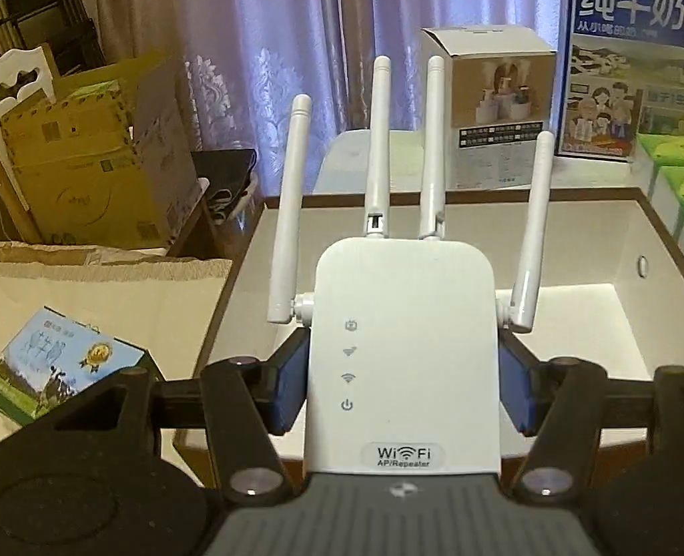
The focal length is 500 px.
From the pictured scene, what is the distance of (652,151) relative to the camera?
464 millimetres

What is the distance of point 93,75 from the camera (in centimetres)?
110.3

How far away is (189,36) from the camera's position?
1.50 m

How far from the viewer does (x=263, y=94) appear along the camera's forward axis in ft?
5.31

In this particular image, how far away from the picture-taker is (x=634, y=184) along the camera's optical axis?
1.704ft

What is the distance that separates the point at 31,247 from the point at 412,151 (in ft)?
3.32

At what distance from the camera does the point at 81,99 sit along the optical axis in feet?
3.05

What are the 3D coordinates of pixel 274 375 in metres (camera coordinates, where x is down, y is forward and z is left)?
(0.021, 0.107, 0.015)

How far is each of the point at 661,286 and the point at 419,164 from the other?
38.8 cm

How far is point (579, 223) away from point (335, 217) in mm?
220

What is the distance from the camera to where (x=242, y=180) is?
1.60m

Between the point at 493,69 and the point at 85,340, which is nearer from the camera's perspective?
the point at 493,69

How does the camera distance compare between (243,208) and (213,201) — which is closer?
(213,201)

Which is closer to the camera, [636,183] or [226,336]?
[226,336]

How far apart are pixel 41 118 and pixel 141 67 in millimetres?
273

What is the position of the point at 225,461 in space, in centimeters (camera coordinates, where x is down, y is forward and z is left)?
(2.8, 7.0, 1.8)

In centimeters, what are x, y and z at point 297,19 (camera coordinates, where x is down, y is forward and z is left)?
(-81.0, 142.8, 16.1)

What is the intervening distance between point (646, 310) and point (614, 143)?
339 millimetres

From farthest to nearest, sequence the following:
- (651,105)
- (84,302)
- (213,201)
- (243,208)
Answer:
(243,208)
(213,201)
(84,302)
(651,105)

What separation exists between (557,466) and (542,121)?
0.57m

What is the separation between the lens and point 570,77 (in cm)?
56.8

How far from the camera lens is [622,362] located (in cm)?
38.8

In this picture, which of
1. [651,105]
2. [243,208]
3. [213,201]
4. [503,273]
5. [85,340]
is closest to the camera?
[503,273]
